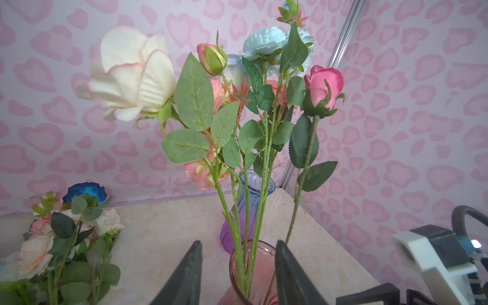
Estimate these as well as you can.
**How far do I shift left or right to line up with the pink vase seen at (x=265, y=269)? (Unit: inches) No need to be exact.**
2 in right

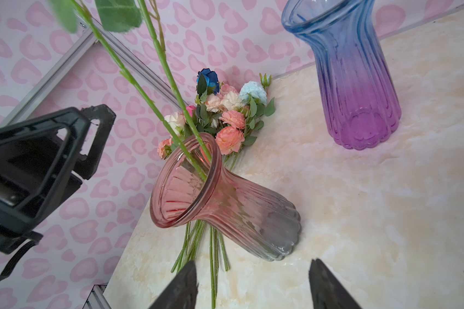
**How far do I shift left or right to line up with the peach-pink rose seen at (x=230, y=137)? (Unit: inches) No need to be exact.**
2 in left

